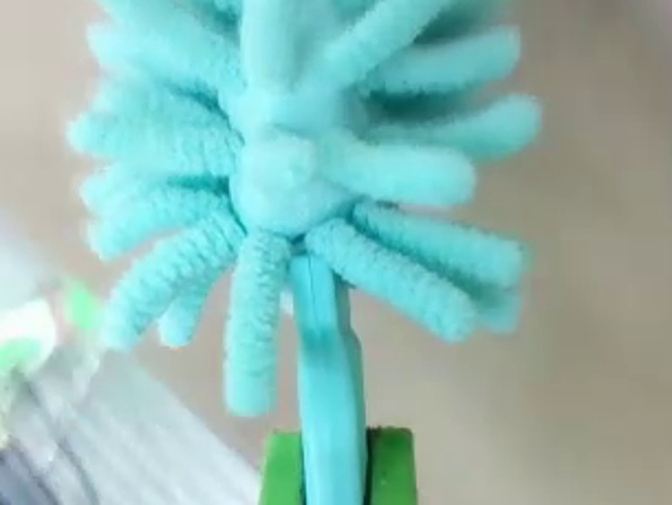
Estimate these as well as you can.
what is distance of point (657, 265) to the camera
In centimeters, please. Around 25.0cm
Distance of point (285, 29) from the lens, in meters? Around 0.102m
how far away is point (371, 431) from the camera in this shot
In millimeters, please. Around 136mm
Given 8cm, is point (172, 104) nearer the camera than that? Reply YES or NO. NO
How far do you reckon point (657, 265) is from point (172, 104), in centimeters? Around 18.9cm
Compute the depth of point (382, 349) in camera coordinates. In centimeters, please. Around 30.6cm
